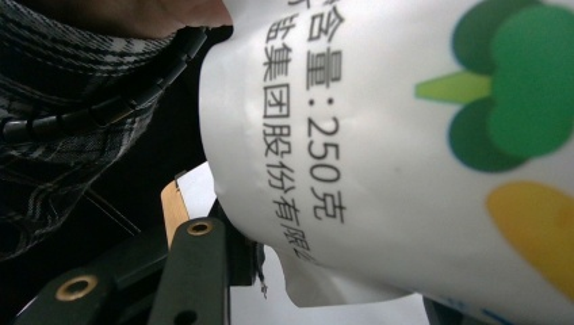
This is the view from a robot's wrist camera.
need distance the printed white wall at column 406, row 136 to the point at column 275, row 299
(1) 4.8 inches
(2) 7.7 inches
2

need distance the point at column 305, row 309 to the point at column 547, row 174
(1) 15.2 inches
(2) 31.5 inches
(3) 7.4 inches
3

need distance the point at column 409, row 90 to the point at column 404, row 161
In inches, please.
0.5 inches

